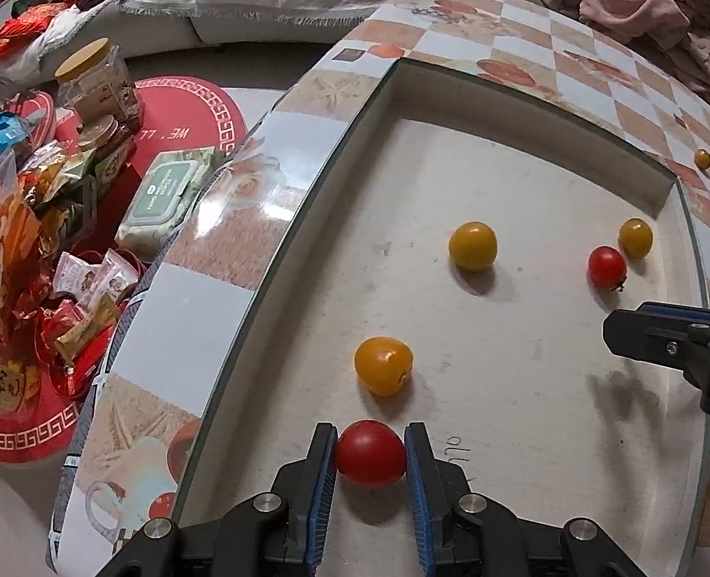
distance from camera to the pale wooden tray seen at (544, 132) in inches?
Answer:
8.0 in
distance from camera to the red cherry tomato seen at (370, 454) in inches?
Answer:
4.0 in
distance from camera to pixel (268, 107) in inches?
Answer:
41.2 in
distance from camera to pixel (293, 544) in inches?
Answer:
2.3 in
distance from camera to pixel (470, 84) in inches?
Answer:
7.8 in
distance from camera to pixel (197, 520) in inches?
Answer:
4.1 in
